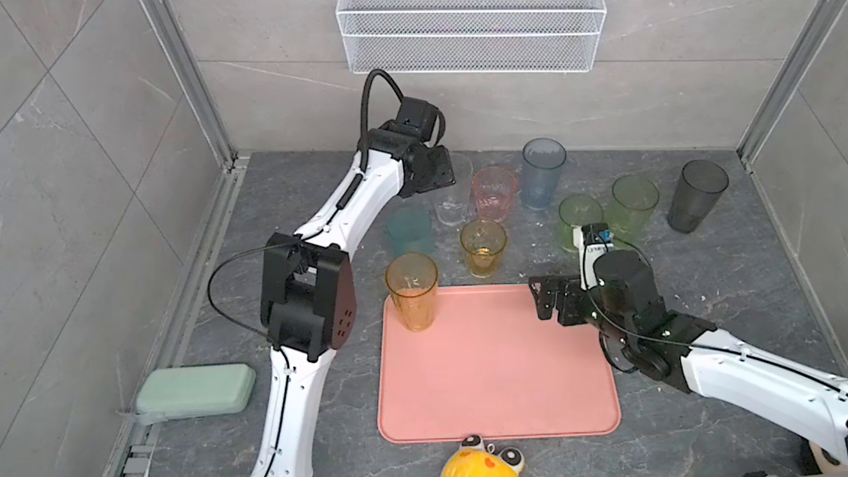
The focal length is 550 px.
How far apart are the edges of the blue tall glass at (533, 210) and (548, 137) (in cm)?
15.3
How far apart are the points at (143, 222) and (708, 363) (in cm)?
92.3
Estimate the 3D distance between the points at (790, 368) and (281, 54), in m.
0.976
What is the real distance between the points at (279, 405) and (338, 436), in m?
0.253
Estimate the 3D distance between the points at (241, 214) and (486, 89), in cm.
57.5
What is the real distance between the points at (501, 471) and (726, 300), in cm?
53.4
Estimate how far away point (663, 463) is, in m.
0.822
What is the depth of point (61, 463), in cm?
77.3
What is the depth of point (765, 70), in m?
1.112
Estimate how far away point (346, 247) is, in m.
0.621
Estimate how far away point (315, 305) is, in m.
0.599
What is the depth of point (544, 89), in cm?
115.4
